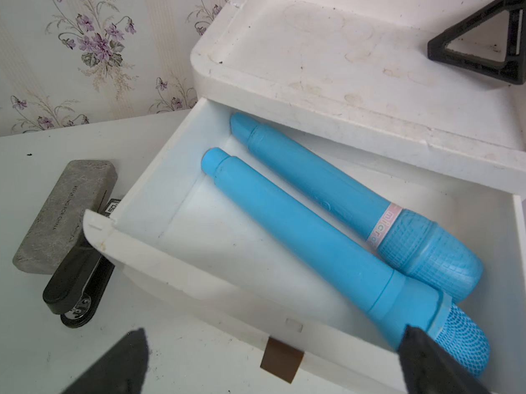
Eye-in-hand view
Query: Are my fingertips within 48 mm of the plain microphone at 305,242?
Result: no
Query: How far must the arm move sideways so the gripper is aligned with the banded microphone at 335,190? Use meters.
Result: right by 0.05 m
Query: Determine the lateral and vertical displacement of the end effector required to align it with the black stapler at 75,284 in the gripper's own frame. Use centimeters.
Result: left by 22 cm, down by 14 cm
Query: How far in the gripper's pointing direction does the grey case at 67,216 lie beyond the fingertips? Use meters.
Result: 0.25 m
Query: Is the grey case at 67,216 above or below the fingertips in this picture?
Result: above
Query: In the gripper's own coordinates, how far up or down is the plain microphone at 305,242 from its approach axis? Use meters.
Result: down by 0.04 m
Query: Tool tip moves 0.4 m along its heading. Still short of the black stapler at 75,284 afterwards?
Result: no
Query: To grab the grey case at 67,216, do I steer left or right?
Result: left
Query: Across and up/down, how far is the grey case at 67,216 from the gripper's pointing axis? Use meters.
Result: left by 0.28 m, down by 0.11 m
